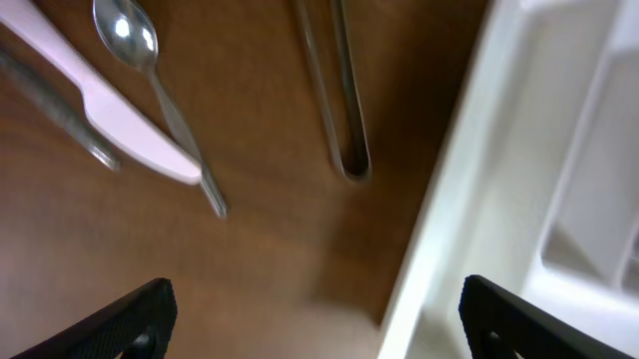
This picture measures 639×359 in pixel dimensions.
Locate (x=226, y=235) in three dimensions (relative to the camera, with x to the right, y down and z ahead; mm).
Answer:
(-62, 36, 214)

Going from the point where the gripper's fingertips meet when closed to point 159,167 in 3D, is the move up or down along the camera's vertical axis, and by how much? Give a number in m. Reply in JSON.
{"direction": "up", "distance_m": 0.042}

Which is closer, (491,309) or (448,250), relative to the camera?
(491,309)

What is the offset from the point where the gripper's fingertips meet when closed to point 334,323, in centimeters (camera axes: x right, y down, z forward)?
(1.2, 7.2, 14.4)

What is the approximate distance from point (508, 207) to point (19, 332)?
13.05 inches

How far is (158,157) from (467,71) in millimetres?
229

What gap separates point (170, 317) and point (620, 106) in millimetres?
356

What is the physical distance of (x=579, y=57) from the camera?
23.0 cm

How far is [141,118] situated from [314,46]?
0.118 m

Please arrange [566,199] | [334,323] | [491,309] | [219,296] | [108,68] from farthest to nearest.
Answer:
[566,199] → [334,323] → [219,296] → [108,68] → [491,309]

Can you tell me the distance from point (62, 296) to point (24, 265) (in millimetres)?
27

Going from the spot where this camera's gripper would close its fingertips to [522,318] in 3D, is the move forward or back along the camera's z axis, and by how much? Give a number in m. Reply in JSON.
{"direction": "back", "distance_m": 0.027}

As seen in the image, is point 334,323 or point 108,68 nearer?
point 108,68

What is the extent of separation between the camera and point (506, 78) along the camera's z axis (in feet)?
0.843

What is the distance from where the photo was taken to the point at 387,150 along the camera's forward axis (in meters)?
0.237

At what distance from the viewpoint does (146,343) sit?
0.269 feet

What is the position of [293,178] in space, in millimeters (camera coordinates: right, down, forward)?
(-19, -2, 222)

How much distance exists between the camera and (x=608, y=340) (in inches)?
12.18

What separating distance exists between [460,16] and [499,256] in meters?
0.183

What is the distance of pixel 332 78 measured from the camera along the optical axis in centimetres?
22.2

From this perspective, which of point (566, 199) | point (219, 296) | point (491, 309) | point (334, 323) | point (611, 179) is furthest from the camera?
point (566, 199)

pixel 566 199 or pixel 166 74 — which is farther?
pixel 566 199

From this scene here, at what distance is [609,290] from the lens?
0.239m

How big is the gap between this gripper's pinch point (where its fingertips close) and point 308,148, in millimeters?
139

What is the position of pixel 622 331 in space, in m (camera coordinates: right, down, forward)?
(0.293, 0.147, 0.312)

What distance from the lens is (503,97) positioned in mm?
257

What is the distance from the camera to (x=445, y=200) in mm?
198
